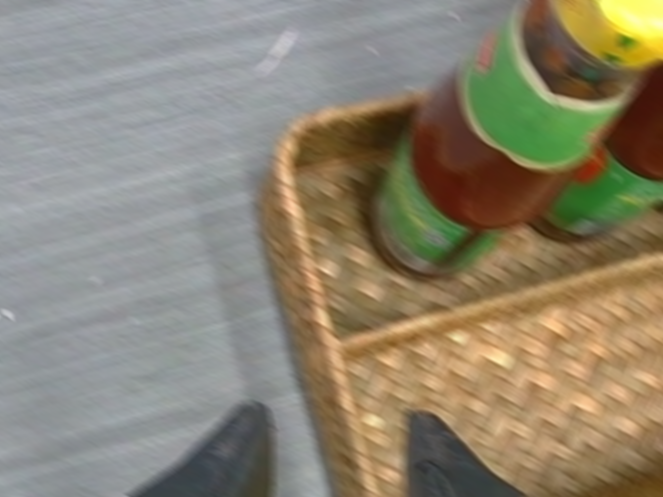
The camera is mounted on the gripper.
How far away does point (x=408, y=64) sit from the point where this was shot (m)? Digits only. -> 0.361
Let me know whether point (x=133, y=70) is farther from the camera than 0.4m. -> No.
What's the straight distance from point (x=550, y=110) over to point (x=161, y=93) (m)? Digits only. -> 0.201
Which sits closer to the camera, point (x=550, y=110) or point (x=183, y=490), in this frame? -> point (x=183, y=490)
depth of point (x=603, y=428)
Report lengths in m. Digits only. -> 0.330
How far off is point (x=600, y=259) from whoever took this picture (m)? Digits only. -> 0.349
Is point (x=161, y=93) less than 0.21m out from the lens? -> No.
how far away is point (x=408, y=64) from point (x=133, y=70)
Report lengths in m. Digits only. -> 0.120
